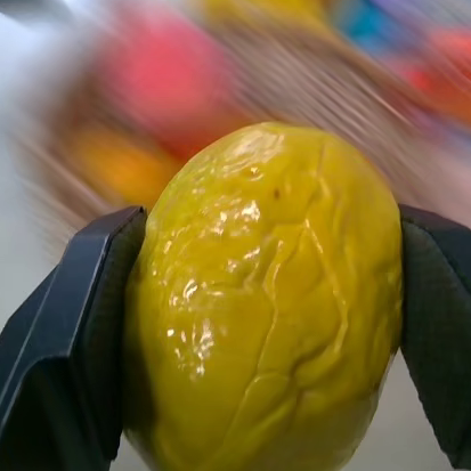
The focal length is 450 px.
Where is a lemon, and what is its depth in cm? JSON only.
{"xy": [262, 301], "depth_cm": 6.7}
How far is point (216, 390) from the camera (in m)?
0.063
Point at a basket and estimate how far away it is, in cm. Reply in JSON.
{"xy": [300, 76], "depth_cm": 26.5}
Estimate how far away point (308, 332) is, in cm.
6.6
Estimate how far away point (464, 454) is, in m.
0.065
